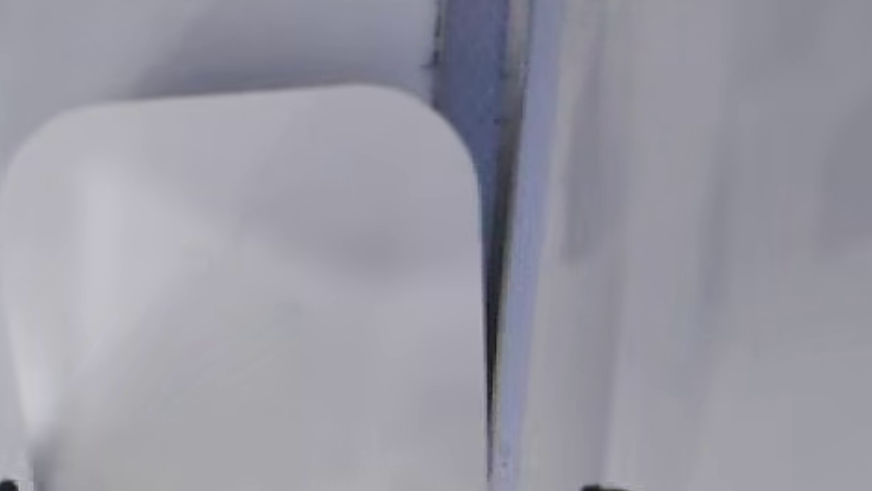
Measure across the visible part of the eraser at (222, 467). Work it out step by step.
Real size ≈ 6.2 cm
Endpoints: (39, 474), (485, 458)
Apparent size = √((485 - 39)² + (474 - 458)²) = 446 px
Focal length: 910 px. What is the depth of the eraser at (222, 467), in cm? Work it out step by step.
Depth = focal length × real size / apparent size = 910 × 6.2 / 446 = 12.7 cm
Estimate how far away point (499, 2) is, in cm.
13.2
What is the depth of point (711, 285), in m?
0.153
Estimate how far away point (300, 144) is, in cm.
11.2
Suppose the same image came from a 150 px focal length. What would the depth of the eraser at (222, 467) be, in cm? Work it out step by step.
Depth = focal length × real size / apparent size = 150 × 6.2 / 446 = 2.1 cm
